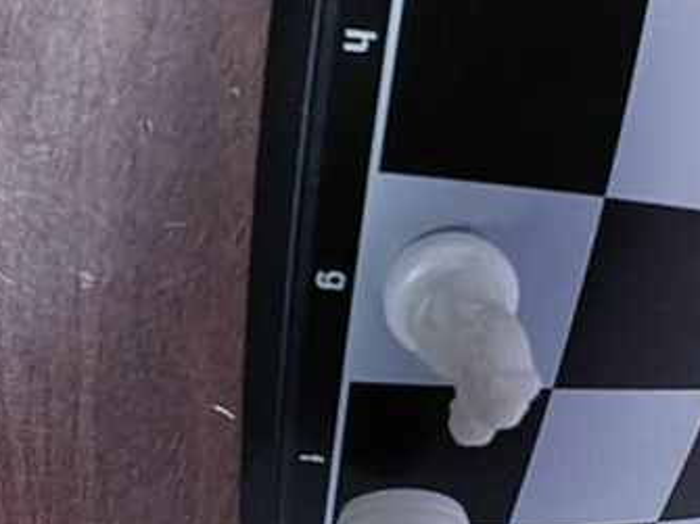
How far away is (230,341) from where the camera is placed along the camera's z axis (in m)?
0.116

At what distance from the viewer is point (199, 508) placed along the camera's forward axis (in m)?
0.132

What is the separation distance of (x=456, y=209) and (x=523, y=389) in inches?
1.24

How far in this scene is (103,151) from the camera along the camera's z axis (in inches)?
3.98

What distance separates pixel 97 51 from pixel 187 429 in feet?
0.220

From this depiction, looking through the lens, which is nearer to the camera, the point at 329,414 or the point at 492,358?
the point at 492,358

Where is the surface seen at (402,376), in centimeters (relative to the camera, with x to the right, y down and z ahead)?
(0.8, 1.7, 10.2)

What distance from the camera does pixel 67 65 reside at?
0.313 ft

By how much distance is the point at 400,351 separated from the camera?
10.0 centimetres

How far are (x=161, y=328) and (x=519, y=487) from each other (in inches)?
2.58

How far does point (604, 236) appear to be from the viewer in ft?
0.310

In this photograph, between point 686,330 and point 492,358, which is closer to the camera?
point 492,358

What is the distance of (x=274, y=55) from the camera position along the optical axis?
0.083 m

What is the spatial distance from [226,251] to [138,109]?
1.02 inches

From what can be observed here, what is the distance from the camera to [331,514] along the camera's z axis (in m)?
0.112

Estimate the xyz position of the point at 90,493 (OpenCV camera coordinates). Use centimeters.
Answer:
(-5.2, 4.5, 12.9)

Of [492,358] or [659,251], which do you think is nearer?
[492,358]

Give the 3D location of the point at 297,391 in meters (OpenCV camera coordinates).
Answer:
(-0.008, 0.019, 0.102)

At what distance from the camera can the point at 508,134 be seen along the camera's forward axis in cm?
8.7

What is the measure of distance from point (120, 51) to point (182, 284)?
38 mm
